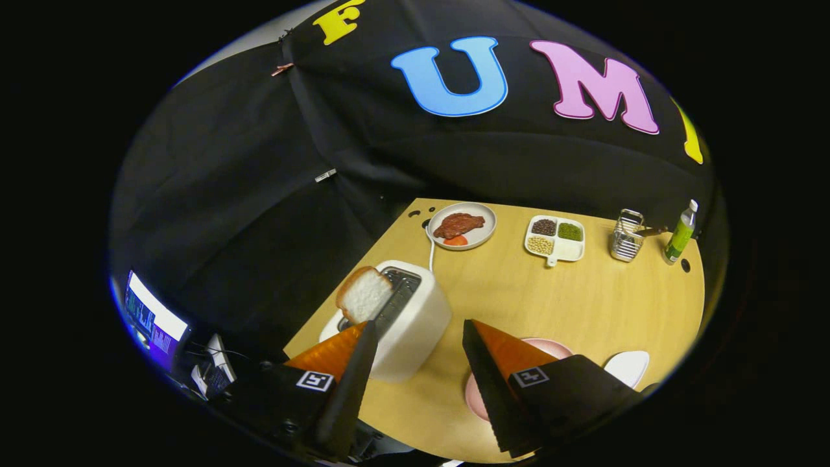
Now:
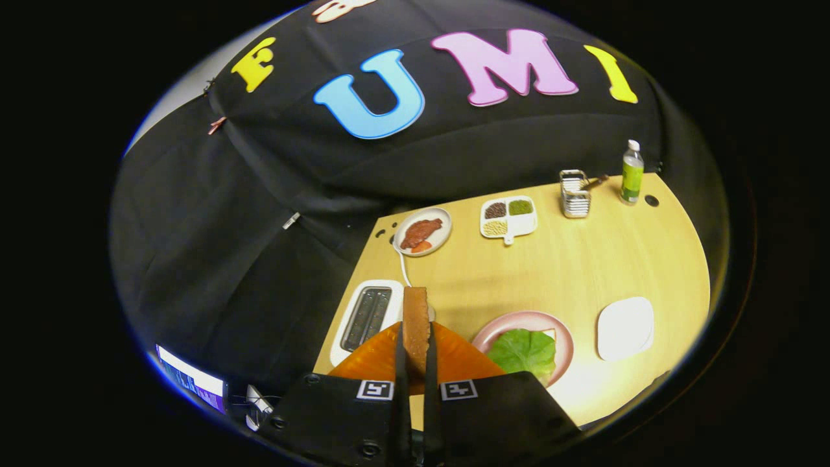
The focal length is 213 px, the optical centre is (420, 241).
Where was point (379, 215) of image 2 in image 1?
[417, 194]
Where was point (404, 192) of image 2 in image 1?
[453, 179]
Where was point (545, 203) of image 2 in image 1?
[595, 236]
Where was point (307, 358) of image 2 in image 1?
[292, 322]
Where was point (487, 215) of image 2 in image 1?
[535, 229]
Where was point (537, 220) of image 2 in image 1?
[584, 250]
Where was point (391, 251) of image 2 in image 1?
[421, 236]
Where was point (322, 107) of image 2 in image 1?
[397, 72]
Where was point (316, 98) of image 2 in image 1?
[394, 62]
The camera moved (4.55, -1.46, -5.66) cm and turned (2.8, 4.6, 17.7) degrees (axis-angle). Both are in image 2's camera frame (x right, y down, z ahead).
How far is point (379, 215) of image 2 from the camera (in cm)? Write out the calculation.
Match in image 1: (417, 194)
Lens distortion: too large to triangulate
Estimated depth ≈ 92.1 cm
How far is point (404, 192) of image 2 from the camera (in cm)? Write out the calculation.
Match in image 1: (453, 179)
Lens distortion: too large to triangulate
Estimated depth ≈ 77.7 cm
